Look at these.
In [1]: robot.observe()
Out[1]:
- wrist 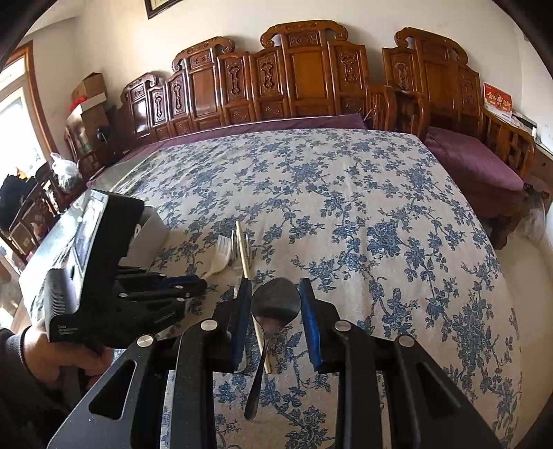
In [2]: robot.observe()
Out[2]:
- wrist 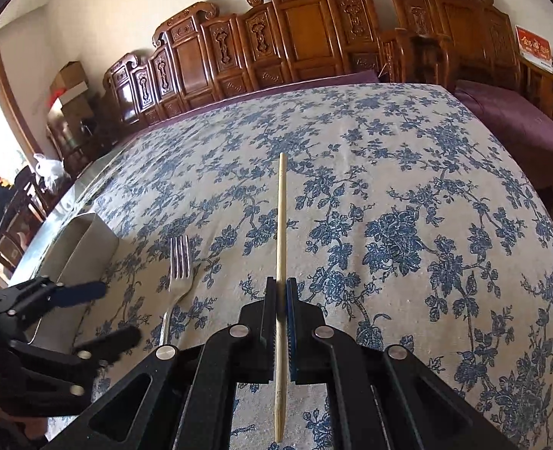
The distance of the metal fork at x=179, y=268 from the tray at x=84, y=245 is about 14.6 cm.
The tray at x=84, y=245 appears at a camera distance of 21.9 cm.
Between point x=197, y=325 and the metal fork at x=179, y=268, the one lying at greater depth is the metal fork at x=179, y=268.
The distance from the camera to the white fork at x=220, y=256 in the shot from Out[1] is 27.9 cm.
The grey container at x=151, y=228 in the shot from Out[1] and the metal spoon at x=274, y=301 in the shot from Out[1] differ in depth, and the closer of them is the metal spoon.
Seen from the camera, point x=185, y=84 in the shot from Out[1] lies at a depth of 115.8 cm.
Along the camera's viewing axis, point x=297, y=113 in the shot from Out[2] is 39.4 cm out.
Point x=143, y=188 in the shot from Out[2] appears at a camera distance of 36.3 cm.
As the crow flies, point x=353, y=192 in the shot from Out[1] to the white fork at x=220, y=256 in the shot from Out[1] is 23.2 cm.
